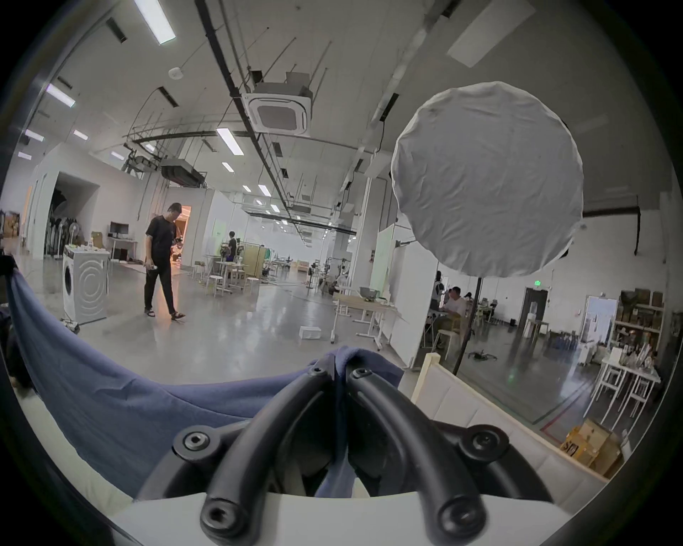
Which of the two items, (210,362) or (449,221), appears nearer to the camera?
(449,221)

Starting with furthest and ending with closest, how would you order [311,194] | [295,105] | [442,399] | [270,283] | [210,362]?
[311,194] > [270,283] > [295,105] > [210,362] > [442,399]

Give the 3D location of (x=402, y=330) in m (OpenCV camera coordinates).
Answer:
(0.912, 0.868, 2.888)

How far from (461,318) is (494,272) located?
309.6 centimetres

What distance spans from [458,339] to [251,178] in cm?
795.6

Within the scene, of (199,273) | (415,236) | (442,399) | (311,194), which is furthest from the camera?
(311,194)

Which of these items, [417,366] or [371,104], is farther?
[371,104]

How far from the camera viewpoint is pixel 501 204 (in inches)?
22.73

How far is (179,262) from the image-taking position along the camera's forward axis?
572.8 cm

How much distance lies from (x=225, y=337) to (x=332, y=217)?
228.83 inches

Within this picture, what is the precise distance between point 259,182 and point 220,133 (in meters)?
3.650

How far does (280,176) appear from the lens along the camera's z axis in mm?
6920

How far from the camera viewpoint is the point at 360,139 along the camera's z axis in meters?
4.887

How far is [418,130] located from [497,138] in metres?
0.295

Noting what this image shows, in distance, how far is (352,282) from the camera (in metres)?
5.691

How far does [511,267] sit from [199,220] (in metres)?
7.625

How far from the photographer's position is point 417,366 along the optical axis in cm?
249.4

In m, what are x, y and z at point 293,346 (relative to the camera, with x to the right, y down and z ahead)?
(-0.680, 1.031, 2.665)

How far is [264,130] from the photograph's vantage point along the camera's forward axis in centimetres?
277.4

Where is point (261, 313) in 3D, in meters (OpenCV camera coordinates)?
(-1.596, 0.801, 3.793)

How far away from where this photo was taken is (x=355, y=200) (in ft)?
22.777

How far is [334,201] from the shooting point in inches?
288.83

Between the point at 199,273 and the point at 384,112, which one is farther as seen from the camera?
the point at 199,273
